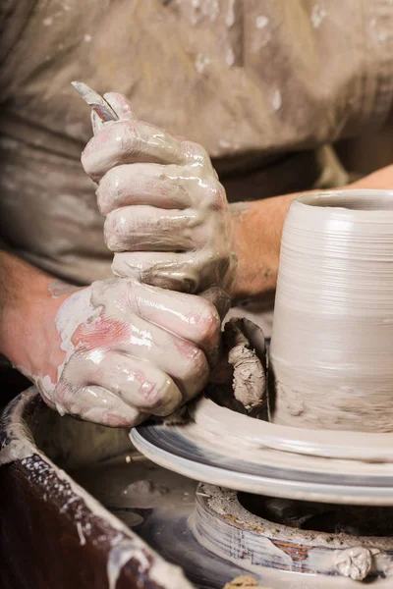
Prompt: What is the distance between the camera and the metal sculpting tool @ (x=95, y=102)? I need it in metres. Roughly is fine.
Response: 0.65m

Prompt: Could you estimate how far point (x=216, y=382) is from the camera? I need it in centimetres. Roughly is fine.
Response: 67cm

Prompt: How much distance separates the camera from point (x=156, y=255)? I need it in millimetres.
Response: 642mm

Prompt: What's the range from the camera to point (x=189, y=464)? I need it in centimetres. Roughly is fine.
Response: 59cm

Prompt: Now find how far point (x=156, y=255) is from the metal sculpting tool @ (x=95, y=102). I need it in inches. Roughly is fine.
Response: 4in

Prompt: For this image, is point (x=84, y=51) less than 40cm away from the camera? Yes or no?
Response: no

